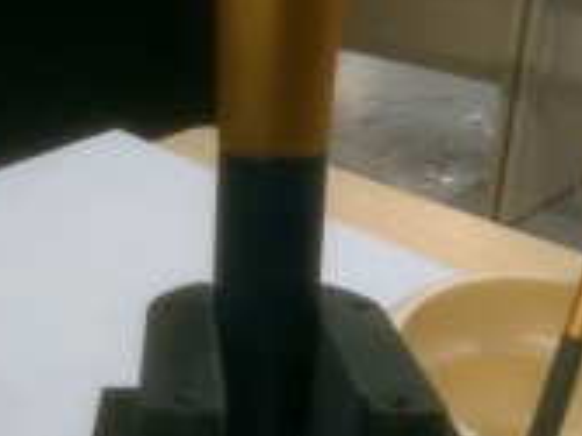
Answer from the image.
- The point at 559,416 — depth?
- around 22.0 cm
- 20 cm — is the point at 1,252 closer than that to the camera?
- no
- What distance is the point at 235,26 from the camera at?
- around 7.2 cm
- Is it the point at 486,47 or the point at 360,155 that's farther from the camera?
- the point at 360,155
